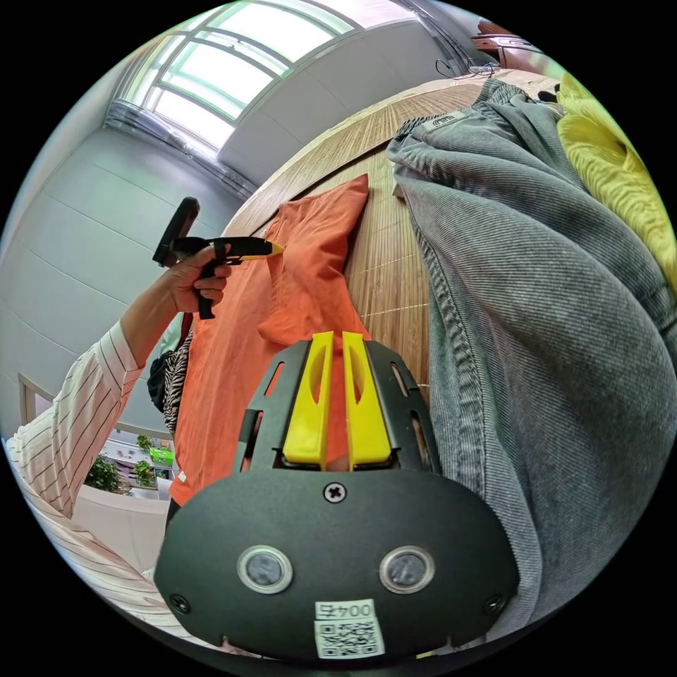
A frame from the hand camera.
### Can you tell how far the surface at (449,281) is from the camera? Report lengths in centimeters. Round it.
10 centimeters

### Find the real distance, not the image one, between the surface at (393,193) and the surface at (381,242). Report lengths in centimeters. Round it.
7 centimeters

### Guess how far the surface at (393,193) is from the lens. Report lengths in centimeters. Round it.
18 centimeters

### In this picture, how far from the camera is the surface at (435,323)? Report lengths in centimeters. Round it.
11 centimeters

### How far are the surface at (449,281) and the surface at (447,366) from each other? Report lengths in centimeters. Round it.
5 centimeters

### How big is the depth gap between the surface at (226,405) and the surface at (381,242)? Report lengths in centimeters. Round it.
8 centimeters

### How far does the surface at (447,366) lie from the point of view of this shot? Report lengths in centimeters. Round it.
9 centimeters

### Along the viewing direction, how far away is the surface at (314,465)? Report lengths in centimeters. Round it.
6 centimeters

